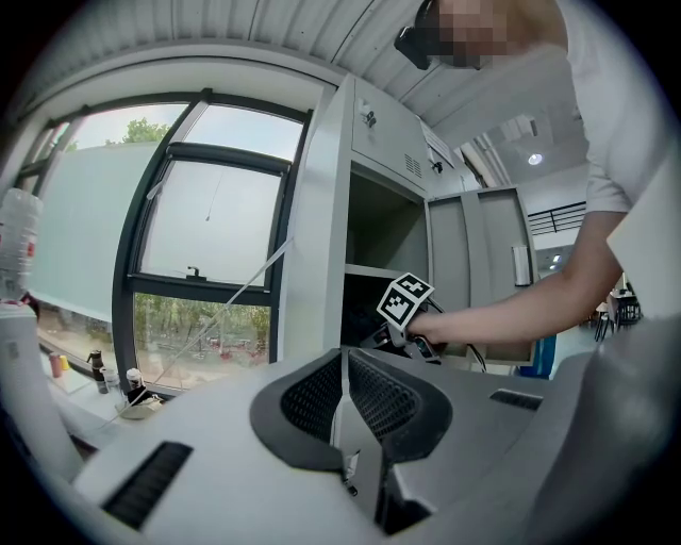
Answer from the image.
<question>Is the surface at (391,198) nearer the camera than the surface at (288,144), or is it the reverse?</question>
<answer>That's the surface at (391,198).</answer>
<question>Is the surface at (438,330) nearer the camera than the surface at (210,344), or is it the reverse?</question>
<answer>That's the surface at (438,330).</answer>
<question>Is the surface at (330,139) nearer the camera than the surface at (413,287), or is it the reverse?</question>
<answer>That's the surface at (413,287).</answer>
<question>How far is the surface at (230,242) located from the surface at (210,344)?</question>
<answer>About 0.584 meters.</answer>
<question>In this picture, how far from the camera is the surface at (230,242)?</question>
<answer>Depth: 0.751 meters.</answer>
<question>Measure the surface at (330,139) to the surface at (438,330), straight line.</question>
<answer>I'd say 0.497 meters.</answer>
